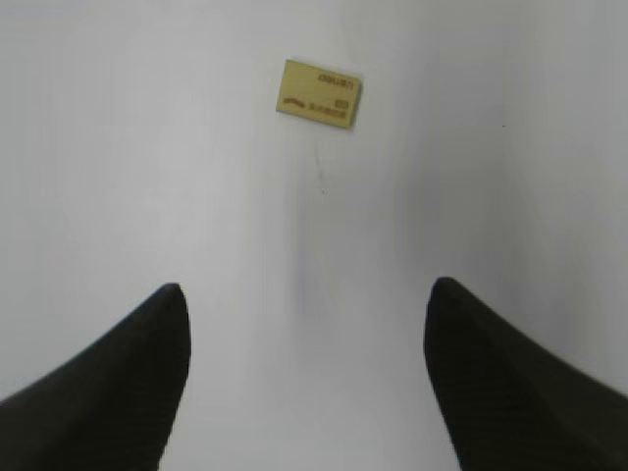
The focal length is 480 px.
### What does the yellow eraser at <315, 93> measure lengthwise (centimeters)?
~3.1 cm

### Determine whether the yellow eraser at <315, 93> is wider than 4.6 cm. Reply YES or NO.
NO

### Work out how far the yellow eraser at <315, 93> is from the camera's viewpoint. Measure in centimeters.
~19.1 cm

